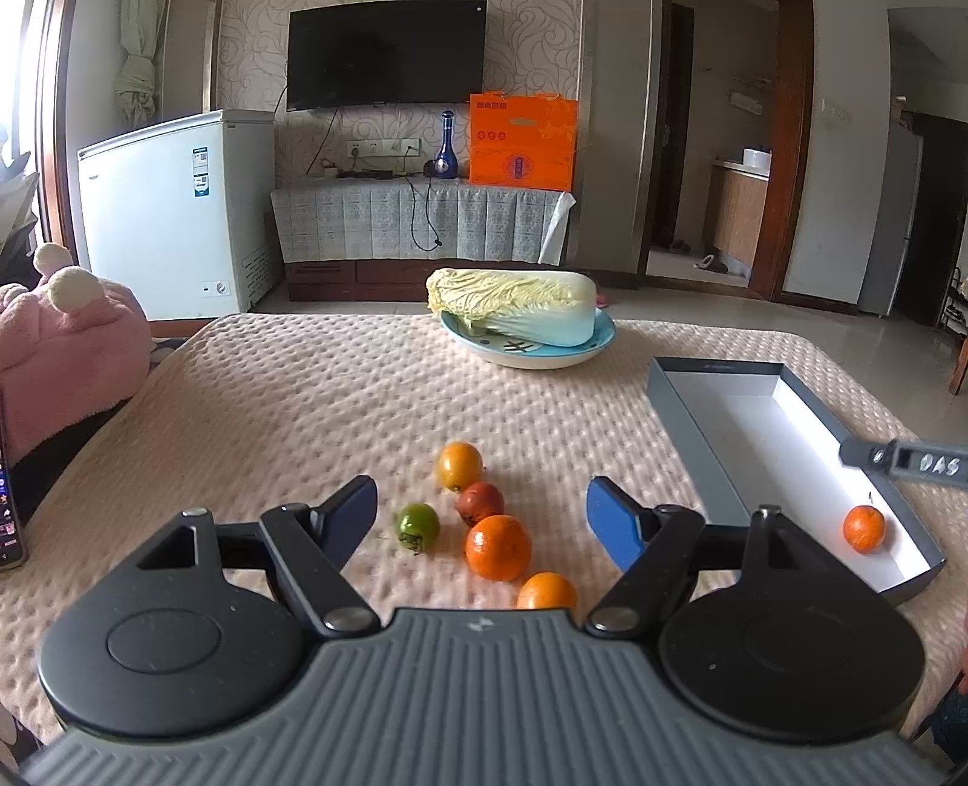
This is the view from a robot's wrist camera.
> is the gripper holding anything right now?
no, its jaws are open and nothing is gripped between them.
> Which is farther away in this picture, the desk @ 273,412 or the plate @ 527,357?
plate
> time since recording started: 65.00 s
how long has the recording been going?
65.00 seconds
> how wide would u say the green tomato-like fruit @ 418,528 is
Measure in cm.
2.6
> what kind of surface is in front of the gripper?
it's a table covered with a beige, textured cloth.
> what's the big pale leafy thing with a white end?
a napa cabbage
